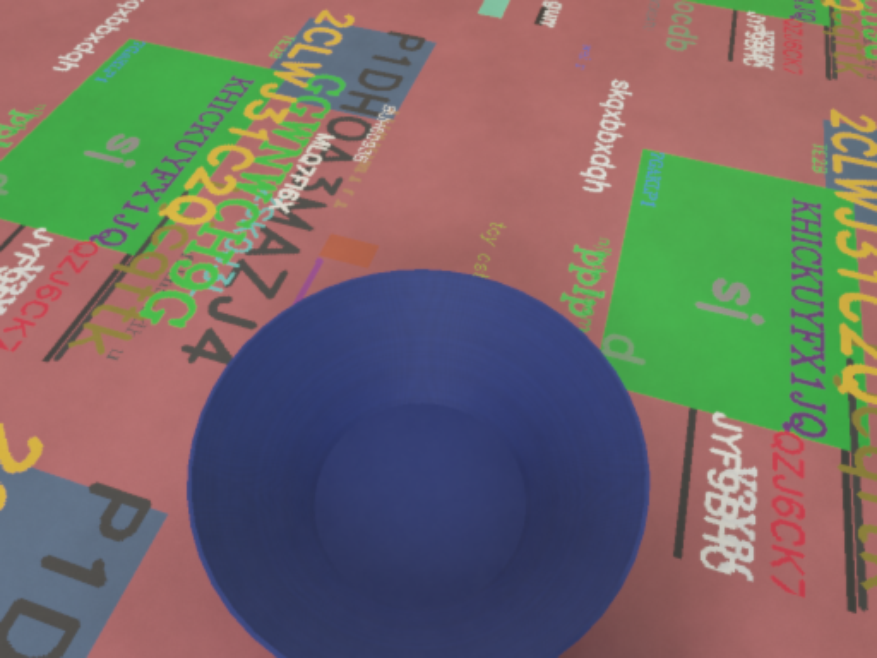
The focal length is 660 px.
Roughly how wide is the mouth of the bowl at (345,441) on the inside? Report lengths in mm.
Approximately 157 millimeters.
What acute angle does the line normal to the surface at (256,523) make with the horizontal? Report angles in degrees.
Approximately 35 deg.
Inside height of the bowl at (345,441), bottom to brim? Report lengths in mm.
Approximately 50 millimeters.
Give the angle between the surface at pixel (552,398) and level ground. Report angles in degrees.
Approximately 55 deg.
